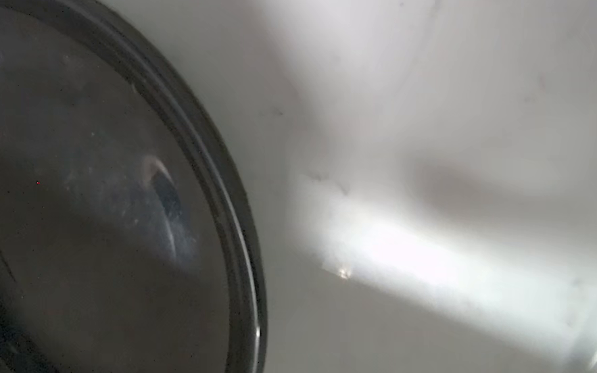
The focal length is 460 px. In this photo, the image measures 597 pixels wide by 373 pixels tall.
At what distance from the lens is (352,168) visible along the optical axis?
120 mm

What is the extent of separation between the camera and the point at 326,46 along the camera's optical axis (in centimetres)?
10.9

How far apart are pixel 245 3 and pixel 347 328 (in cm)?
9.2

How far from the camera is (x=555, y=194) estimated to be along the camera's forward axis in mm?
106

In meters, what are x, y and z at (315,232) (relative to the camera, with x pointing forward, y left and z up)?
(0.132, -0.005, -0.012)

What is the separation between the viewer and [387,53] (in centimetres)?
10.6

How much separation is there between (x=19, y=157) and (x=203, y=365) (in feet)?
0.265

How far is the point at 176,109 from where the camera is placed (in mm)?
97

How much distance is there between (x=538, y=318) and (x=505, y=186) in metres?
0.034

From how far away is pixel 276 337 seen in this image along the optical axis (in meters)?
0.151

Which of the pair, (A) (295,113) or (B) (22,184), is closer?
(A) (295,113)

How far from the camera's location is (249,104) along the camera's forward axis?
122 millimetres

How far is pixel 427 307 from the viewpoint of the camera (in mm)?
129

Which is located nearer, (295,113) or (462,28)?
(462,28)

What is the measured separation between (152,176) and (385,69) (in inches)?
2.57

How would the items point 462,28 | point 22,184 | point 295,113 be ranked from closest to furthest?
point 462,28, point 295,113, point 22,184

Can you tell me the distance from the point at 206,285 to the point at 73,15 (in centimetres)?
7.2

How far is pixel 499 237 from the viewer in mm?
115

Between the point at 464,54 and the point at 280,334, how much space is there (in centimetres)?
9.6

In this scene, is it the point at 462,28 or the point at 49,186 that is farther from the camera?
the point at 49,186

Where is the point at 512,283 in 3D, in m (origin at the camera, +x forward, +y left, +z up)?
(0.118, -0.053, -0.022)

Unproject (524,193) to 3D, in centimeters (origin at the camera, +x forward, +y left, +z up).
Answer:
(10.8, -5.2, -0.1)

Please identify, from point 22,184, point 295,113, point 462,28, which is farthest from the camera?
point 22,184
